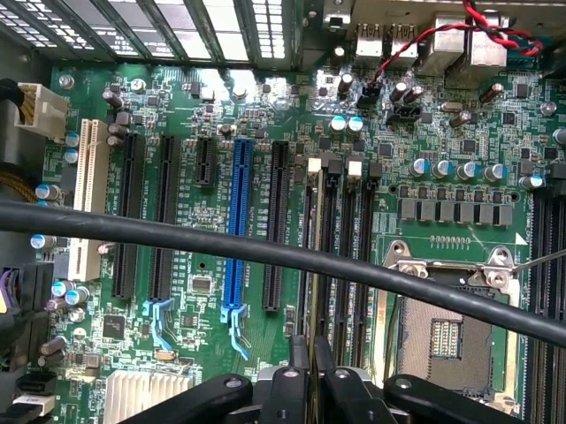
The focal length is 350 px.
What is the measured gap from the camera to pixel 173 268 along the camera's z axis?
0.20 meters

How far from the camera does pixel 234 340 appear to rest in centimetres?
17.9

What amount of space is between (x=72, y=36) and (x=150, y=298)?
0.14 m

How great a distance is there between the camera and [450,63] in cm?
17.8

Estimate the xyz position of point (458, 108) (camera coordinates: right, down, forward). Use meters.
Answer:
(0.098, -0.060, 0.192)

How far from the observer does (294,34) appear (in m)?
0.16

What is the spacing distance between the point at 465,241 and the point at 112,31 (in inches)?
8.45

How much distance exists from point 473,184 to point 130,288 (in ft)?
0.65

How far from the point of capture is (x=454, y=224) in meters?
0.19

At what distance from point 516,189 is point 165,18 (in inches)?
7.90

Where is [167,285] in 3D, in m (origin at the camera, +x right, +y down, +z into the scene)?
(-0.064, 0.039, 0.193)

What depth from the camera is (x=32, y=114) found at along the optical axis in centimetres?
17.4

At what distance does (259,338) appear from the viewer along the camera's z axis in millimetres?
192

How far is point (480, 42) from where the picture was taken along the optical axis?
164 millimetres

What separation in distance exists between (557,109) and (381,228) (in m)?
0.12

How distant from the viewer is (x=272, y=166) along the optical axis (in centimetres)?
18.9

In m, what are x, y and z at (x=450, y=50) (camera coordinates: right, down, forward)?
(0.081, -0.080, 0.166)

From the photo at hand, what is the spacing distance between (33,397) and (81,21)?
198mm
